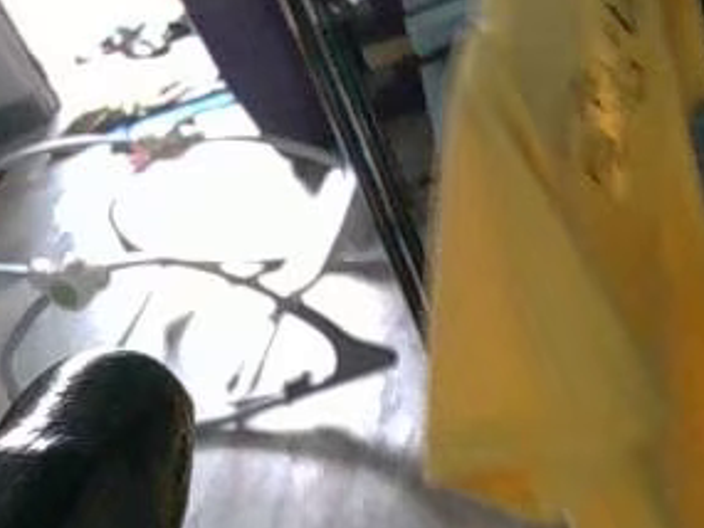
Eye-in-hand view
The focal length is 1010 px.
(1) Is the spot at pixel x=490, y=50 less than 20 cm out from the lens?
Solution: No.
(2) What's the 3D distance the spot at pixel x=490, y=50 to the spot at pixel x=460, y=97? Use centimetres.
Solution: 2.3 cm.
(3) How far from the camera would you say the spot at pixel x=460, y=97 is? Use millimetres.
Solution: 399 mm.
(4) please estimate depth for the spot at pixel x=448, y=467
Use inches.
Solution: 17.2 in.
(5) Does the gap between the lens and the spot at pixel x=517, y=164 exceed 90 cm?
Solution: No.
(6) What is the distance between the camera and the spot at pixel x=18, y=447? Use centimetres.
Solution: 7.9 cm.
